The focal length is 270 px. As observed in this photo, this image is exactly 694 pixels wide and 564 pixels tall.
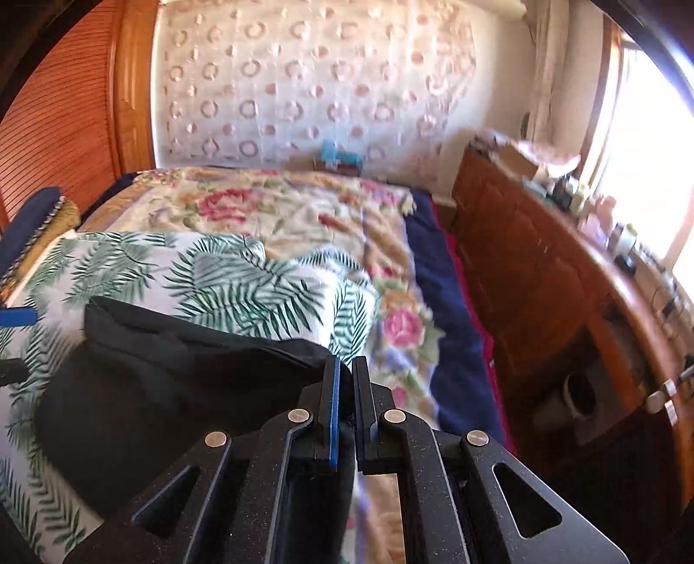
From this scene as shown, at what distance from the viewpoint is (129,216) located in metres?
0.739

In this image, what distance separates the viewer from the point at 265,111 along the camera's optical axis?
148.1cm

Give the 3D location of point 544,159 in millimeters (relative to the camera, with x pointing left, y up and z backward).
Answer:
(-1156, 786, -1078)

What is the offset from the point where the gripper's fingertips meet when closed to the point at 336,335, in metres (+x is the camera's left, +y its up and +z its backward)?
(0.009, -0.003, -0.137)

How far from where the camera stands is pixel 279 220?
86.5 cm

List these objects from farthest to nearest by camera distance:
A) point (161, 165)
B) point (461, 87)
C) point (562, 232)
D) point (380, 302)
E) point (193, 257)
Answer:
point (161, 165)
point (461, 87)
point (562, 232)
point (380, 302)
point (193, 257)

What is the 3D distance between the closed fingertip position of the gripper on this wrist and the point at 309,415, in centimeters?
5.5

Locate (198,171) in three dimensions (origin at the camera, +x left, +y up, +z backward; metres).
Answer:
(0.720, 0.614, -1.088)

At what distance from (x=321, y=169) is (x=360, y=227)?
937 millimetres

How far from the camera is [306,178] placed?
1131mm

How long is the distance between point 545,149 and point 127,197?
2248 millimetres

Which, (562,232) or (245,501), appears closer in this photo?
(245,501)

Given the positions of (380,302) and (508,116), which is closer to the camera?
(380,302)

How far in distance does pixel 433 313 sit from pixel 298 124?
1.616 metres

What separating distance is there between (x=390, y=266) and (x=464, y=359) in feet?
1.126

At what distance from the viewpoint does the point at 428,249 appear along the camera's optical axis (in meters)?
0.879

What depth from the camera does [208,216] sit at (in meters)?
0.837

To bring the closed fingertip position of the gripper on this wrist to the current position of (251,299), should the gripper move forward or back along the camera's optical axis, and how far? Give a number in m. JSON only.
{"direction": "forward", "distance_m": 0.137}

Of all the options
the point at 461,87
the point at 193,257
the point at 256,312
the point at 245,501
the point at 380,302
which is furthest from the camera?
the point at 461,87

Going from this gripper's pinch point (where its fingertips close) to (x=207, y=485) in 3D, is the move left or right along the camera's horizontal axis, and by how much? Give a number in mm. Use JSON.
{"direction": "left", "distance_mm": 32}

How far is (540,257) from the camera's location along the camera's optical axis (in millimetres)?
951

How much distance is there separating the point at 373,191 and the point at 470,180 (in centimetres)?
93.5

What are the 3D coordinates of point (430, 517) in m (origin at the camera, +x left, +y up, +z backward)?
(-0.018, -0.045, -0.039)

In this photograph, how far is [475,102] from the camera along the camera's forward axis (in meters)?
1.370

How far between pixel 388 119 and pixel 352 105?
259mm

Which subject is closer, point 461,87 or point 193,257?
point 193,257

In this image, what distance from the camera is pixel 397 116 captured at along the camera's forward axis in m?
1.498
